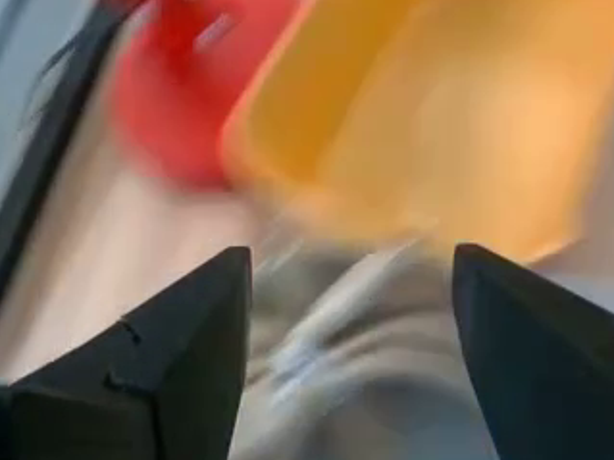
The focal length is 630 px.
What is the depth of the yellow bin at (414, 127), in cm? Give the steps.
Actual size: about 15.9 cm
Opposite edges: (313, 3), (612, 104)
Size in pixels = sqrt((612 - 313)^2 + (104 - 3)^2) = 316 px
Distance = focal length * actual size / size in pixels = 630 * 15.9 / 316 = 31.7 cm
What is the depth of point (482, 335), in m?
0.09
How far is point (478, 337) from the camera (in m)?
0.09
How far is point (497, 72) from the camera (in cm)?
34.5
